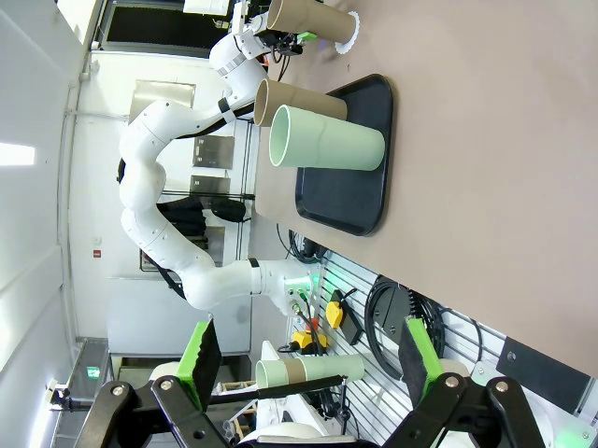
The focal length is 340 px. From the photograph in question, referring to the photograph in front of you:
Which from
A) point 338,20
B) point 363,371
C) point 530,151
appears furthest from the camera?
point 363,371

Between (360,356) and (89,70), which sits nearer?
(360,356)

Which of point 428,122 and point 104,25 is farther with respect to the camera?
point 104,25

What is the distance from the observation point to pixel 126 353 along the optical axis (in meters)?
4.096

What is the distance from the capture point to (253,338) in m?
4.496

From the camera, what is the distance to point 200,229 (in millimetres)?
4040

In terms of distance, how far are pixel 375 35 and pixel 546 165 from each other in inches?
15.48

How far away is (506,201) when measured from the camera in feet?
0.974

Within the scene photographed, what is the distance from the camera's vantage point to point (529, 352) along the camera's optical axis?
36.6 cm

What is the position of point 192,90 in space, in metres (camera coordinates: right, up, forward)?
(-1.402, 1.861, 3.999)

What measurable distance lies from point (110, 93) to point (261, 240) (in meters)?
2.758

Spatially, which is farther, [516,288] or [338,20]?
[338,20]

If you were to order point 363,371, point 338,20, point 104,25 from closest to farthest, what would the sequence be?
point 338,20
point 363,371
point 104,25

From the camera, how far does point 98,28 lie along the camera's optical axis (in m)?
3.408

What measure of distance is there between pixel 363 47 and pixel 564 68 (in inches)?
15.60

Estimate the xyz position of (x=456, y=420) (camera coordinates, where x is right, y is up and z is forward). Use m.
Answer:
(0.049, -0.059, 0.087)

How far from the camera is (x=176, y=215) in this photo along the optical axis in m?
3.866

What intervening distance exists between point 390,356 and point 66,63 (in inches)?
165.82

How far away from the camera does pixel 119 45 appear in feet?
11.844

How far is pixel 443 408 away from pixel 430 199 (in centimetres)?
35.7

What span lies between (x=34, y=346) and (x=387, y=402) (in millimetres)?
3462

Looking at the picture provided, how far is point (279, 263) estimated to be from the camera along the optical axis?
103.3 cm

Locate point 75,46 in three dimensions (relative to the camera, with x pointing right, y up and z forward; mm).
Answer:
(-2685, 2235, 2967)
